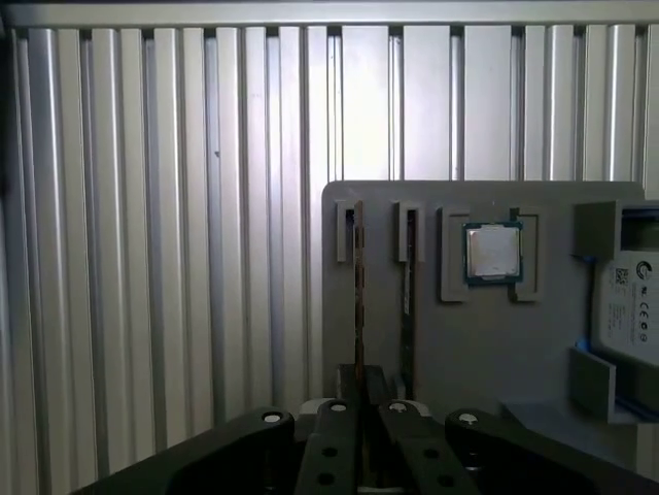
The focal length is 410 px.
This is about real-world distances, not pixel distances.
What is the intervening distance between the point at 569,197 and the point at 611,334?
3.40 inches

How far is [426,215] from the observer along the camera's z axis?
10.02 inches

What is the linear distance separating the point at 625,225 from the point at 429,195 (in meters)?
0.110

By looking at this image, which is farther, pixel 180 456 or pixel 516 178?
pixel 516 178

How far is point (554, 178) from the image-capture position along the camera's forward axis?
0.261 m

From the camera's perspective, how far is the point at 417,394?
0.262 metres

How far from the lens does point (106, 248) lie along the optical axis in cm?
26.3

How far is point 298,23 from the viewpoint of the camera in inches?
10.10

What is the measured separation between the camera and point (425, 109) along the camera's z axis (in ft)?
0.850

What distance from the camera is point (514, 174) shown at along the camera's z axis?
0.855 ft

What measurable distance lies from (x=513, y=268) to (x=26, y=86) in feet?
1.077

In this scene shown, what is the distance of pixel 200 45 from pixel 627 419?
33.6cm

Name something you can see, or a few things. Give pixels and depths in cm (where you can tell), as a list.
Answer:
- ram [359,279]
- hard drive [630,310]: 22.4 cm
- square silver processor chip [493,253]: 24.6 cm

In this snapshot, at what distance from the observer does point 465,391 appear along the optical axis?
0.862ft

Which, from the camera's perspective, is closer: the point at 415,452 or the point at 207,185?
the point at 415,452

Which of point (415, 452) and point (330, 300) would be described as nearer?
point (415, 452)

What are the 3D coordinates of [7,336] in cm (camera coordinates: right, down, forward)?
(-21.4, 5.6, 26.7)

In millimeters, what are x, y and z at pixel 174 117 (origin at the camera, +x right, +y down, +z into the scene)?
(-100, -86, 259)
